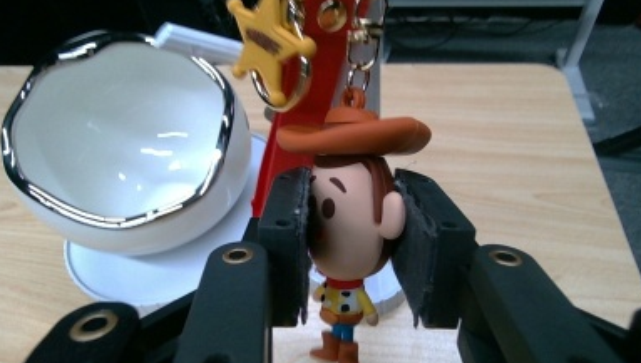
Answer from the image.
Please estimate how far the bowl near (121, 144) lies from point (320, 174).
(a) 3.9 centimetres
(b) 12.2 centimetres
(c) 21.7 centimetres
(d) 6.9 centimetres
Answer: (c) 21.7 centimetres
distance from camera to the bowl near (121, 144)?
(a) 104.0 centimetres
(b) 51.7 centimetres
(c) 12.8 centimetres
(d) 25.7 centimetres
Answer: (d) 25.7 centimetres
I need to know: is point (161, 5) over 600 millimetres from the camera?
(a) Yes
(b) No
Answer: (a) Yes
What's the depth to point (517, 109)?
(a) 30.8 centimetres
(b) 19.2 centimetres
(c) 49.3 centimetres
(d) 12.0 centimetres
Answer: (a) 30.8 centimetres
